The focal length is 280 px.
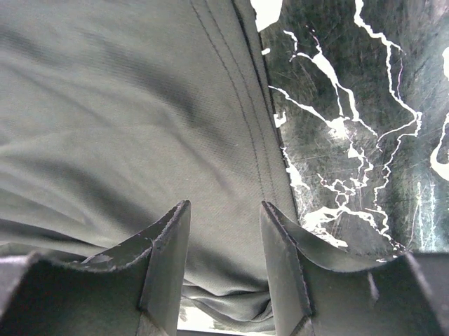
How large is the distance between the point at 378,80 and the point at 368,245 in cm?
12.2

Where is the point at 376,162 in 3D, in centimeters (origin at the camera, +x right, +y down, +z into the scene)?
(8.2, -0.5, 15.1)

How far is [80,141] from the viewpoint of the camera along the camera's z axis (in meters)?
0.194

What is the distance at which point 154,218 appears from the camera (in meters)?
0.221

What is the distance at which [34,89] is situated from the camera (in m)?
0.177

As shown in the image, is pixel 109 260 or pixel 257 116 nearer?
pixel 109 260

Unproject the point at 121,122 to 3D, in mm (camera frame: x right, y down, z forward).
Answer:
(-68, -32, 177)

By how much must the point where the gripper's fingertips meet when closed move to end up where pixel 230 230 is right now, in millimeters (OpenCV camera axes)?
(4, 28, 72)

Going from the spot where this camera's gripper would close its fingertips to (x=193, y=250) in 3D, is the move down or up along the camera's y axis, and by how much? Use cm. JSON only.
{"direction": "down", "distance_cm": 5.3}

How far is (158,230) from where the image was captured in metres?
0.102

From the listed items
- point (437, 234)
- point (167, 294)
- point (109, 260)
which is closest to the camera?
point (109, 260)

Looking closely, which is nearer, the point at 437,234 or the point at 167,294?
the point at 167,294

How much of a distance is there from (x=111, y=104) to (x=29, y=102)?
66mm

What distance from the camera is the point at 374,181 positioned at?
0.159m

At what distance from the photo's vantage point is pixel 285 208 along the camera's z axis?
0.626 ft

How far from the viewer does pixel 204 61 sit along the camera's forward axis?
0.454 ft

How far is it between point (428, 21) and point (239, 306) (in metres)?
0.267

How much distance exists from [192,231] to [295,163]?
0.378 ft

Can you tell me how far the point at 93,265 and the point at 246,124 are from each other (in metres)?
0.112

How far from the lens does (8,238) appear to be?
0.278m

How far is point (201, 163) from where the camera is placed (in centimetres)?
18.2

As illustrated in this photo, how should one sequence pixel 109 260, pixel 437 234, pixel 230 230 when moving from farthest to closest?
1. pixel 230 230
2. pixel 437 234
3. pixel 109 260

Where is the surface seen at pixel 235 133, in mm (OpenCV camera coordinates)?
(5, -22, 161)

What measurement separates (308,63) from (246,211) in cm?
11.2

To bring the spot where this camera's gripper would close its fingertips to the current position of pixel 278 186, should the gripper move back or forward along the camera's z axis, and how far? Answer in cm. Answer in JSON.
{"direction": "forward", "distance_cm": 3.0}

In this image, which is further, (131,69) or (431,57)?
(131,69)

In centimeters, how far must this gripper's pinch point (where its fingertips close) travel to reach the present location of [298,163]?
5.2
